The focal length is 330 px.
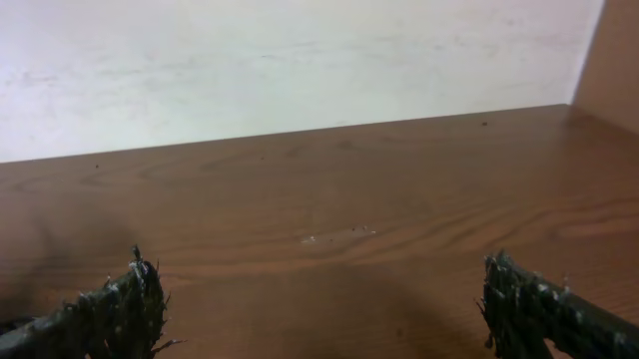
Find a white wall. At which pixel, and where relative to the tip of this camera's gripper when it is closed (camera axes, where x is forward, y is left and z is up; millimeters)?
[251,60], offset (436, 107, 228)

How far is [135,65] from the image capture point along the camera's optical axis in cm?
51.9

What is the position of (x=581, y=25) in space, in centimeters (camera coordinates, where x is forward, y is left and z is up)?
(54.9, -45.3, 26.1)

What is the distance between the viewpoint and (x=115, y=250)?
366 millimetres

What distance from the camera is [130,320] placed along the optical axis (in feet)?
0.273

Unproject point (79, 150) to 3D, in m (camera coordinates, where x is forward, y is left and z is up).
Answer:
(0.586, 0.433, 0.051)

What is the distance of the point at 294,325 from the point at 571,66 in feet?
2.174

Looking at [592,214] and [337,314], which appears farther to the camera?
[592,214]

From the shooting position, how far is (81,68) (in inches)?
20.28

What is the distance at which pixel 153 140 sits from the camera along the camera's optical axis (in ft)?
1.930

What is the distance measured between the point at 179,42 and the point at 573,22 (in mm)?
656

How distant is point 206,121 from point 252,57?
0.141m

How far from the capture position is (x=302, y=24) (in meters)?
0.509

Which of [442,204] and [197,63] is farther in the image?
[197,63]

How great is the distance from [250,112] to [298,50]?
0.136 m

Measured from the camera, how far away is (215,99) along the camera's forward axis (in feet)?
1.832

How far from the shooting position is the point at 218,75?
53.8 centimetres

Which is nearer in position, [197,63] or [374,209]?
[374,209]
